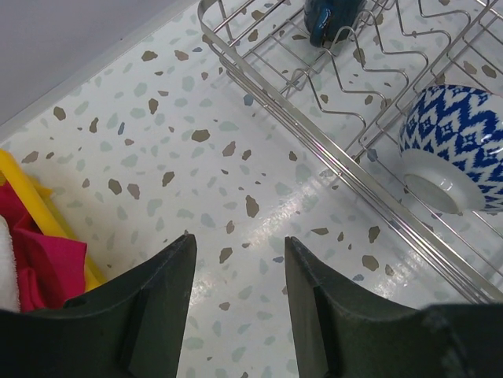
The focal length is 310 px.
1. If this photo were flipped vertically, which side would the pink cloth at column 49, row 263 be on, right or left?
Left.
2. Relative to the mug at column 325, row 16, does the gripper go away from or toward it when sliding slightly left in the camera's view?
Away from.
